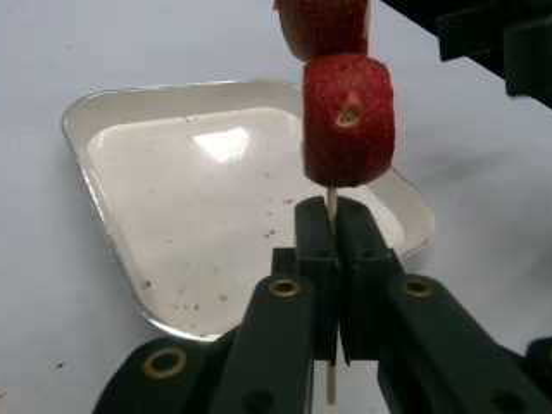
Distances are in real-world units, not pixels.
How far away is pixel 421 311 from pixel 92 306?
0.392ft

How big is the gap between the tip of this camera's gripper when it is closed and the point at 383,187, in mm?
112

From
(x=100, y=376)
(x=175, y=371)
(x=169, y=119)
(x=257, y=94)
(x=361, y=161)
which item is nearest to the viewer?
(x=175, y=371)

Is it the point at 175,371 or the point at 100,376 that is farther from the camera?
the point at 100,376

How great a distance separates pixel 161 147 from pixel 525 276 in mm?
211

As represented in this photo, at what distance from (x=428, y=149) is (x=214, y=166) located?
16.6 cm

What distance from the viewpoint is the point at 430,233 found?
0.588 ft

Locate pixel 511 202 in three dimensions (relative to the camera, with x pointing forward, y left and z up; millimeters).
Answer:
(251, -162, 3)

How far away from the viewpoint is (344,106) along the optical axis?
0.075 metres

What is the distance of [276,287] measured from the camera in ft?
0.232

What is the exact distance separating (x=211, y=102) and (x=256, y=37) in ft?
0.478

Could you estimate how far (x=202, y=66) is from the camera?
0.921 feet

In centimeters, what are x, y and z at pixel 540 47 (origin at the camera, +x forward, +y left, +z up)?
(11.4, -8.3, 5.0)

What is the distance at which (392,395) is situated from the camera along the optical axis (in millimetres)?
67

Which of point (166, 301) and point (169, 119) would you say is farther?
point (169, 119)

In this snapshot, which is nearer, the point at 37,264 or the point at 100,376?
the point at 100,376

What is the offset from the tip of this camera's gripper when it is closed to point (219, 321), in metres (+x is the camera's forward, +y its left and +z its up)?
(0.028, 0.035, -0.035)

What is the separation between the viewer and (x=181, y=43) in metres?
0.299

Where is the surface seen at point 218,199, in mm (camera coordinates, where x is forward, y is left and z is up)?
(185, 28, 4)

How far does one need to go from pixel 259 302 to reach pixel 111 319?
3.62 inches

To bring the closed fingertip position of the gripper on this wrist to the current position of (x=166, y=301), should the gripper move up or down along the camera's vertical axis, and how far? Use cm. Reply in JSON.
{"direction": "down", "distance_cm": 2.8}

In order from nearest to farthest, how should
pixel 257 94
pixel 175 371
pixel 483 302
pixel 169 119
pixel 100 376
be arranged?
pixel 175 371
pixel 100 376
pixel 483 302
pixel 169 119
pixel 257 94

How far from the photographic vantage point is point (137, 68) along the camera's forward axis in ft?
0.844

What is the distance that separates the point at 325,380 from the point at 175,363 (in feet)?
0.311

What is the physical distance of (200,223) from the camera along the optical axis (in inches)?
6.76

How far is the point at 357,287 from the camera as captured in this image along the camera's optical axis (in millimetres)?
74

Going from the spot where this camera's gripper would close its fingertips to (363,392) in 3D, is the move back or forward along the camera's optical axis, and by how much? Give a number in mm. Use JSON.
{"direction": "forward", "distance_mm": 23}
